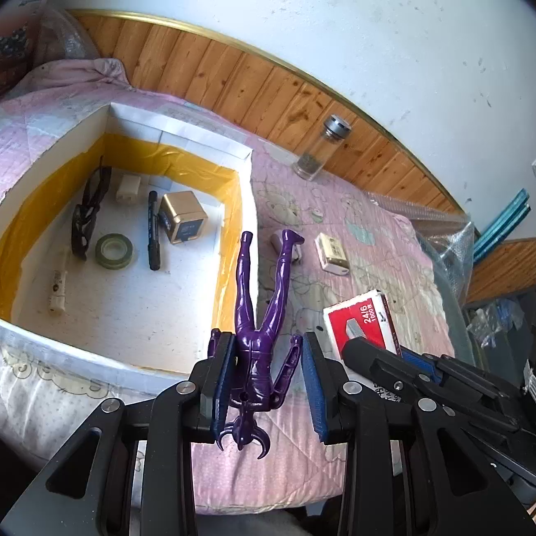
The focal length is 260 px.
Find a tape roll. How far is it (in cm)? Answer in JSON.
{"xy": [114, 250], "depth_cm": 26.8}
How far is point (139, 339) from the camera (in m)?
0.236
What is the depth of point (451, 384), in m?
0.118
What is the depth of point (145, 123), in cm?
27.0
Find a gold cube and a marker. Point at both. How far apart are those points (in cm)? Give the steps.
Gold cube: pixel (183, 217), depth ~ 29.5 cm
Marker: pixel (153, 230), depth ~ 30.1 cm
Gap across the image ~ 4.6 cm
Depth gap = 30.1 - 29.5 = 0.6 cm
Distance = sqrt(gap across the image**2 + depth gap**2) = sqrt(4.6**2 + 0.6**2) = 4.6 cm
